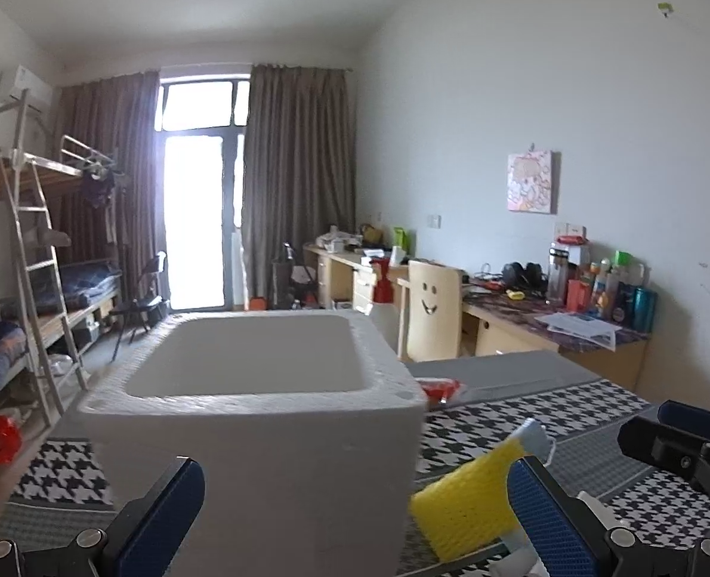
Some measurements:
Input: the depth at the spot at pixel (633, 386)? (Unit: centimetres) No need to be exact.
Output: I'd say 101 centimetres.
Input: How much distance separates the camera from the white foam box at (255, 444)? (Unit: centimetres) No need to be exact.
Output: It's roughly 15 centimetres from the lens.
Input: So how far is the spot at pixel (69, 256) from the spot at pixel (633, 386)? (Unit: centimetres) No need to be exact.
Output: 445 centimetres
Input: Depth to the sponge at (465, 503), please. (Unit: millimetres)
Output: The camera is 243 millimetres from the sponge at (465, 503).
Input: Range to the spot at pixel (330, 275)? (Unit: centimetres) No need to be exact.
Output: The depth is 279 centimetres.
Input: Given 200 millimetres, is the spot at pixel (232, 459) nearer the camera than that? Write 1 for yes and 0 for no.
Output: 1
